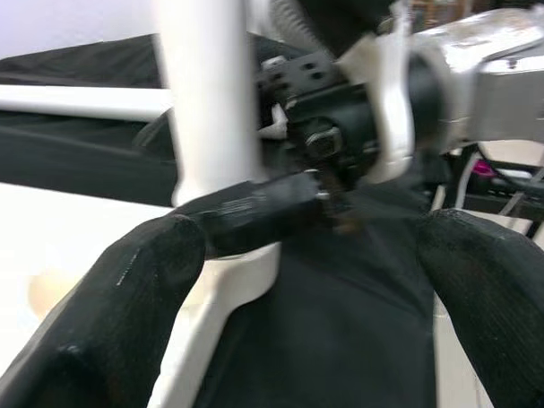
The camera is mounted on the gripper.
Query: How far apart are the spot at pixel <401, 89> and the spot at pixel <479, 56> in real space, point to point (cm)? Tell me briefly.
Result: Somewhere around 4.5 centimeters.
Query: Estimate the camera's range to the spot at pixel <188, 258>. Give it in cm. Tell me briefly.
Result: 8.9 centimeters or so.
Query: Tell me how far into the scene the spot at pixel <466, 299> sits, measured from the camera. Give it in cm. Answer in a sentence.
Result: It's 7.7 centimeters away.
